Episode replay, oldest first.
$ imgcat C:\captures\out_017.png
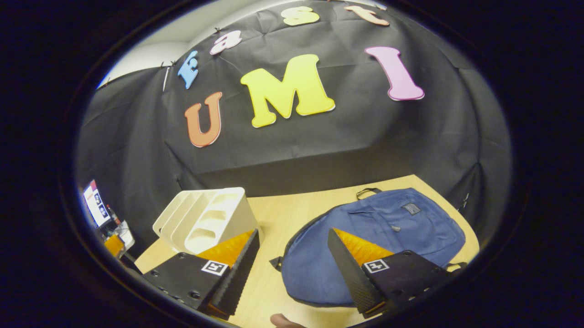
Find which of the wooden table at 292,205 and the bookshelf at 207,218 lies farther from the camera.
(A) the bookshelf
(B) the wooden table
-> (B)
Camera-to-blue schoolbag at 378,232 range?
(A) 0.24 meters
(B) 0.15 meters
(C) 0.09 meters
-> (A)
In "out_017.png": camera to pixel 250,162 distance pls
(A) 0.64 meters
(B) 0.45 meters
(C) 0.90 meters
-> (A)
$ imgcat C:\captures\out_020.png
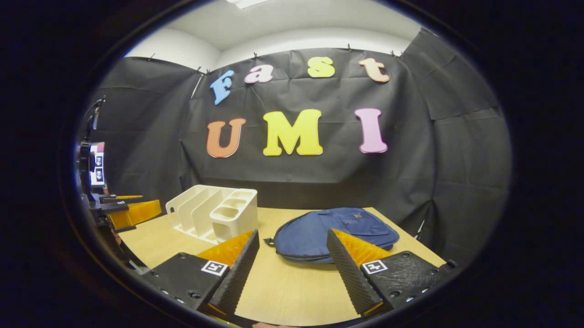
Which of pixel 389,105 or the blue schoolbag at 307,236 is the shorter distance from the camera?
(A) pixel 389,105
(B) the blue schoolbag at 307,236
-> (B)
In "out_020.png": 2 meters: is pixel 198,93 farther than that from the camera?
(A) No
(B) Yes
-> (A)
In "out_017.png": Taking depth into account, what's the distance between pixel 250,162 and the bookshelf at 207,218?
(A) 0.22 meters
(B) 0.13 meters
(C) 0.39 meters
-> (C)
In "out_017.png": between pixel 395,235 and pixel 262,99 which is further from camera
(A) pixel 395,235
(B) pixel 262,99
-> (B)
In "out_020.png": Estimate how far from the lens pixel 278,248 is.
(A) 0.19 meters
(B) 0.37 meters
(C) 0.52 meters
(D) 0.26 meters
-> (B)
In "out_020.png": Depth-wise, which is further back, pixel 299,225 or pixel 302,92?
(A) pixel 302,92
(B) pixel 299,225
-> (A)
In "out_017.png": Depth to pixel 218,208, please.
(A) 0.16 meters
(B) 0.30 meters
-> (B)
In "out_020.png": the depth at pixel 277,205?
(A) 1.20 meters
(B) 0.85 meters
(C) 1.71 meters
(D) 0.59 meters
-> (B)
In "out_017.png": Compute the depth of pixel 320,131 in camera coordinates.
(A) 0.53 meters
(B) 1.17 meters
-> (A)
